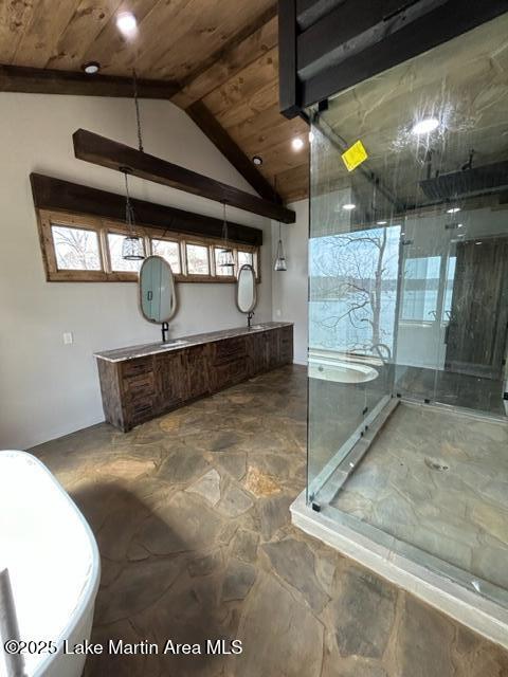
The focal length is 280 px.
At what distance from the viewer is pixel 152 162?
2.80 metres

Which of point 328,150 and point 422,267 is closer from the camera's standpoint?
point 328,150

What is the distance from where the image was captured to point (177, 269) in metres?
3.90

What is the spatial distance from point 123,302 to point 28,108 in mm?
1887

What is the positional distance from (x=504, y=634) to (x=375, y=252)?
8.24 ft

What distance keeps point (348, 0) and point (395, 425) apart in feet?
9.85

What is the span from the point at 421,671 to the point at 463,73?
114 inches

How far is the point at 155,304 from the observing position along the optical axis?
3.65 meters

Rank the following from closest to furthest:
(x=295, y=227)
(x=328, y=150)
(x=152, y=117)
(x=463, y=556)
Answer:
(x=463, y=556) → (x=328, y=150) → (x=152, y=117) → (x=295, y=227)

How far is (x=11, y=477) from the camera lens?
1.57m

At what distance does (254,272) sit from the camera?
5137 millimetres

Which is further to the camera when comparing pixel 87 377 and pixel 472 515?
pixel 87 377

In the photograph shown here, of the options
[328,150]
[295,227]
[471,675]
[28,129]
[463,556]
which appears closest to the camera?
[471,675]

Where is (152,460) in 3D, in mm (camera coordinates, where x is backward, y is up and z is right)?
(-2527, -1085, -897)

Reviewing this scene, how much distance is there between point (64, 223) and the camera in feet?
9.41

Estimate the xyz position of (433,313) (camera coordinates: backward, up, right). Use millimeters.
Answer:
(-3734, 326, 2353)

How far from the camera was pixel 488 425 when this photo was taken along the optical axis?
109 inches

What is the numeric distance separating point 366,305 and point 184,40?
2926 mm

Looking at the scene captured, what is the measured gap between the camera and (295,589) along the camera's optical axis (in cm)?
142

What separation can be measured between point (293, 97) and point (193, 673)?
2.57m

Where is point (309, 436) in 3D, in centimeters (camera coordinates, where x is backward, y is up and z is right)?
(-194, -67, 38)

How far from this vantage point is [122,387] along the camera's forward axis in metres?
2.96

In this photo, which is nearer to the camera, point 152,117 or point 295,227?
point 152,117
